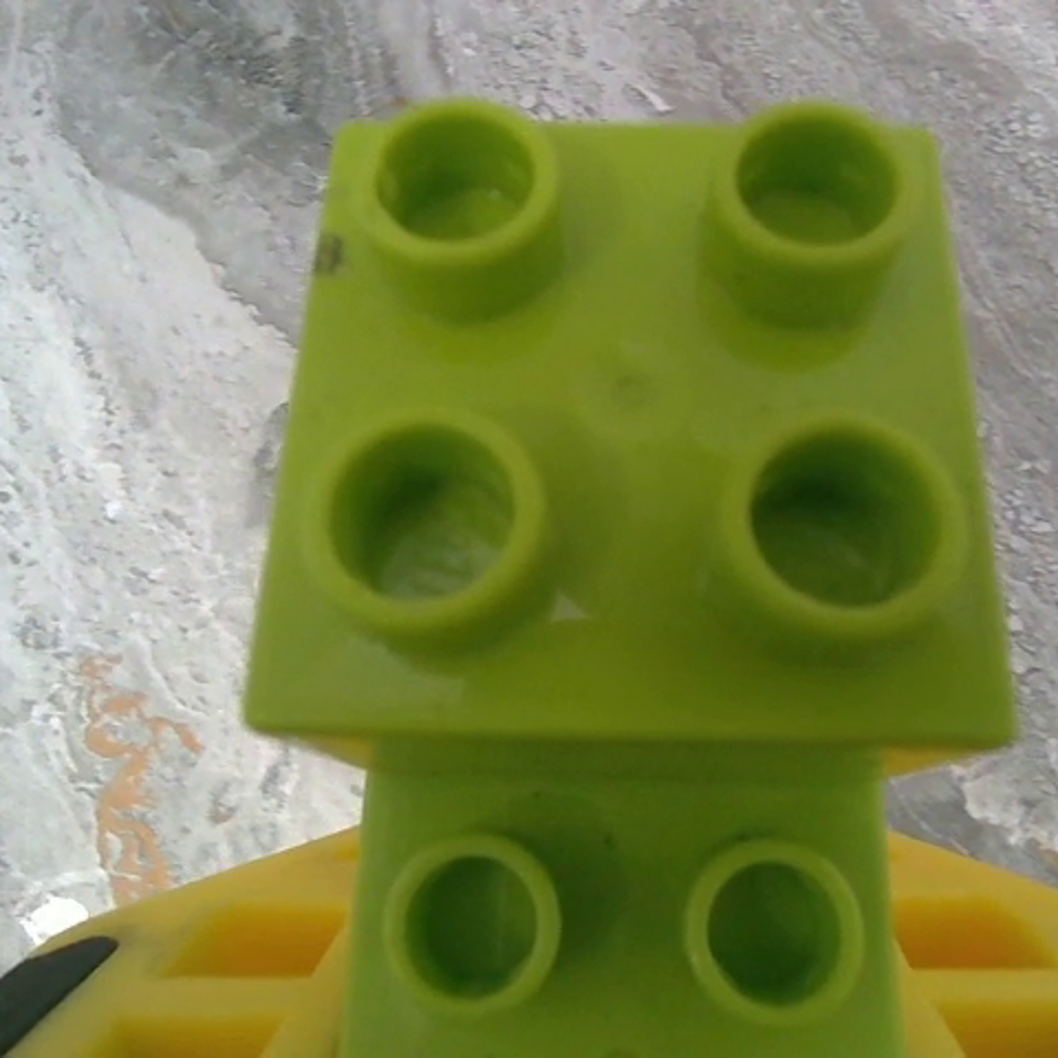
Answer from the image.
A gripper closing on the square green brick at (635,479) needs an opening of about 3.8 cm.
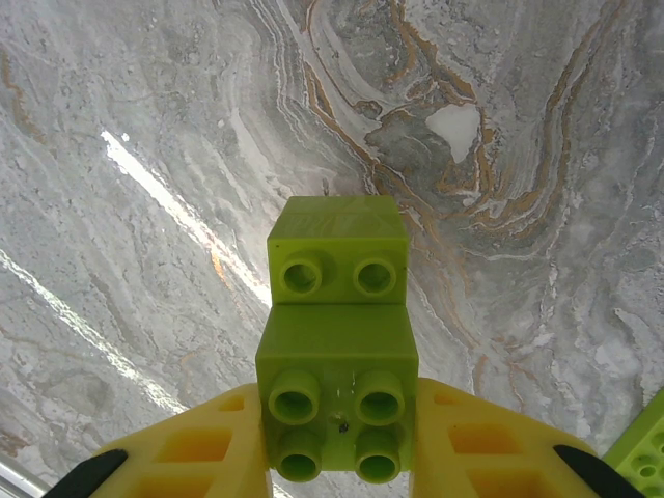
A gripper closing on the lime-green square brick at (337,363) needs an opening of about 3.1 cm.
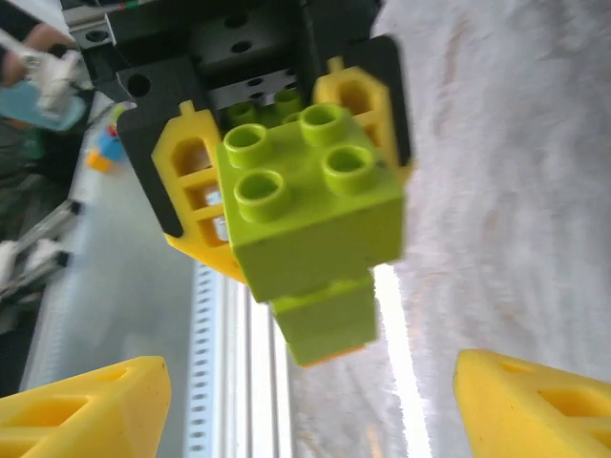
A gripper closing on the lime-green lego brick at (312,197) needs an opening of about 3.2 cm.
